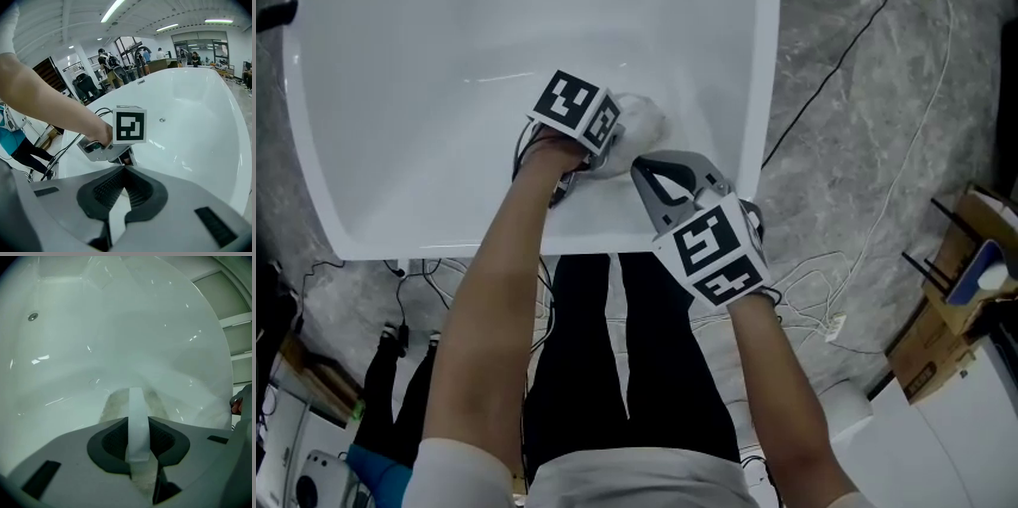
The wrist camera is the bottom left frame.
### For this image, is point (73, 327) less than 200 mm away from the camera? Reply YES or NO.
NO

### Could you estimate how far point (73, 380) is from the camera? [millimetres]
~300 mm

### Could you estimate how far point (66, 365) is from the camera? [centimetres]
~29.2 cm

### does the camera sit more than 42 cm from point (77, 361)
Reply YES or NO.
NO

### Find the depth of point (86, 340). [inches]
~12.7 in

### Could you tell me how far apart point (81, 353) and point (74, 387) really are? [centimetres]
~16.2 cm

